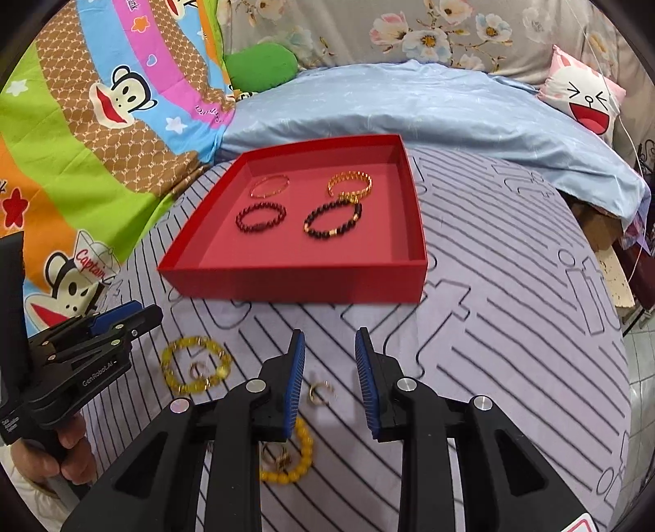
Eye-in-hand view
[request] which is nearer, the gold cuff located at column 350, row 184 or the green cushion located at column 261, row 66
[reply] The gold cuff
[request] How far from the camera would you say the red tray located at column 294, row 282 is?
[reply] 0.188 meters
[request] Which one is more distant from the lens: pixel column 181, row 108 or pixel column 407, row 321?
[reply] Pixel column 181, row 108
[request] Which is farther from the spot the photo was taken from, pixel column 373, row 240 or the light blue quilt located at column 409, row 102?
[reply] The light blue quilt located at column 409, row 102
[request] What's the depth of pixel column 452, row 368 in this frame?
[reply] 0.158 meters
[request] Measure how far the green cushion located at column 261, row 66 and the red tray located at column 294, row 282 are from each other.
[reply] 1.118 meters
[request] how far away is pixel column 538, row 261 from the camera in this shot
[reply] 0.191 meters
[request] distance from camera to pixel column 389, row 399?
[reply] 0.074 meters
